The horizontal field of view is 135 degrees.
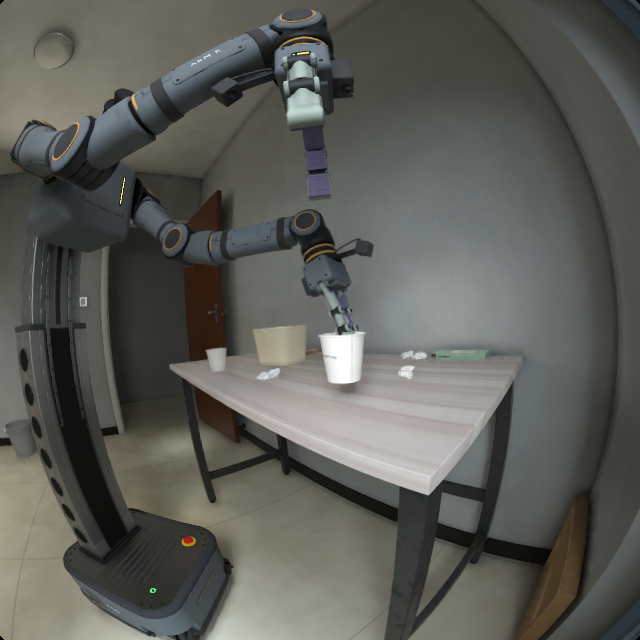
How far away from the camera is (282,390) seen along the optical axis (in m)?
0.559

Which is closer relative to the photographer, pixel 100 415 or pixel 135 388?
pixel 100 415

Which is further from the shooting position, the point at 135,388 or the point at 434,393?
the point at 135,388

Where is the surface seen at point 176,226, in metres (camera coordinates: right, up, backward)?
(-0.341, 0.222, -0.556)

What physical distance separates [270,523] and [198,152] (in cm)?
291.4

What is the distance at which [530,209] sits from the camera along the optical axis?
530 mm

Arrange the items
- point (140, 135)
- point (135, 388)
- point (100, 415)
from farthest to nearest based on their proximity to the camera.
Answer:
point (135, 388)
point (100, 415)
point (140, 135)

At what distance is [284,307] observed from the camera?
1420 millimetres

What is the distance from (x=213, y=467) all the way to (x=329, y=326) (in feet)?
4.030

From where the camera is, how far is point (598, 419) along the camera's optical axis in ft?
1.312

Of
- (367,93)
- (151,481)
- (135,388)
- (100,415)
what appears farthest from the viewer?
(135,388)

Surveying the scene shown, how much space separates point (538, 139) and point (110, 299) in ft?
13.648

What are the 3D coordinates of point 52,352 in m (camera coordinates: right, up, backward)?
(-0.669, -0.081, -0.438)

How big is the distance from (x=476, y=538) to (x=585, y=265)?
32.88 inches

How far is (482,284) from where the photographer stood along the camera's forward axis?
66.9cm

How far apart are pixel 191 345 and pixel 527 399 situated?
99.91 inches

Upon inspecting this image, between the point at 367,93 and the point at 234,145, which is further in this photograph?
the point at 234,145

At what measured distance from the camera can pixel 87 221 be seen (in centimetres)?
41.0

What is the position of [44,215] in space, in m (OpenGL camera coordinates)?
(-0.596, 0.226, -0.335)

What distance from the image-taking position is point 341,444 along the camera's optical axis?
28.2 centimetres

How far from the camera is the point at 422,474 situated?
19.8 cm

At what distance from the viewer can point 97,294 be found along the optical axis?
6.135ft

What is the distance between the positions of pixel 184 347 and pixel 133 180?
3.390 meters
